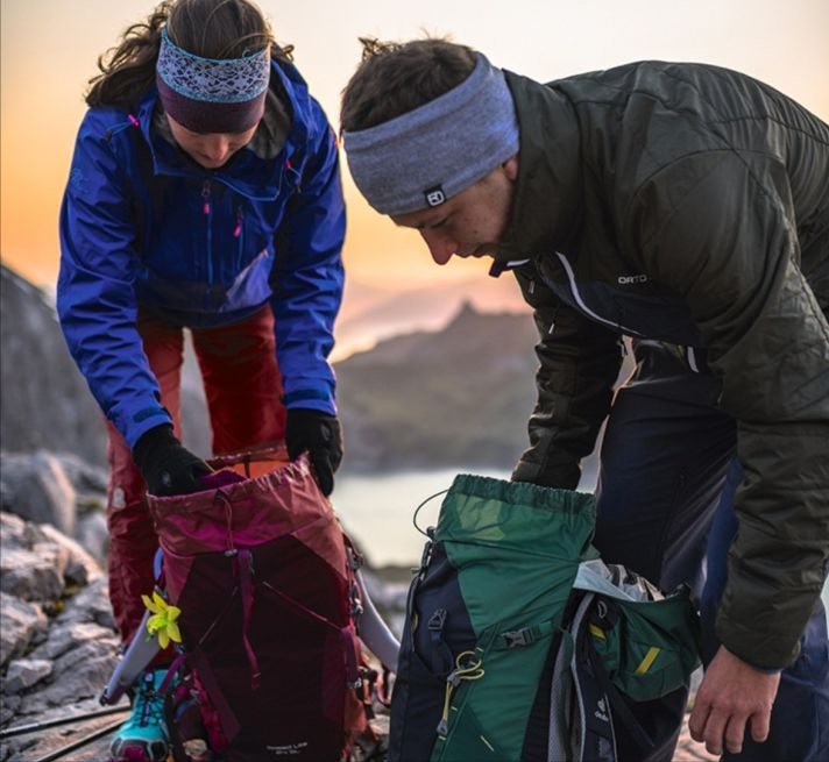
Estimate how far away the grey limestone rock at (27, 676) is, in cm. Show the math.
Endpoints: (5, 674), (51, 674)
Real span ≈ 19.9 cm
Span in pixels = 51 − 5 = 46 px
Focal length ≈ 1070 px
Distance from the camera = focal length × real span ÷ span in pixels = 1070 × 19.9 ÷ 46 = 462.9 cm
